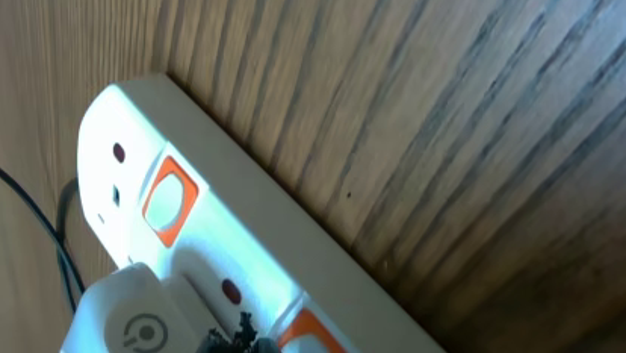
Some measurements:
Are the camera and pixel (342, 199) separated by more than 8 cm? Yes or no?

yes

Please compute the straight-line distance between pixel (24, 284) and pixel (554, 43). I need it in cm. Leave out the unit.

52.5

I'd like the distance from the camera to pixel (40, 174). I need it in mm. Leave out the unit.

297

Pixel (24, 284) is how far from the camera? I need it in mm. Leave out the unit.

465

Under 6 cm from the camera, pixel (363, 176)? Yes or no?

no

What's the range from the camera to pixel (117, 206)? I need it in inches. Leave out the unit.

5.9

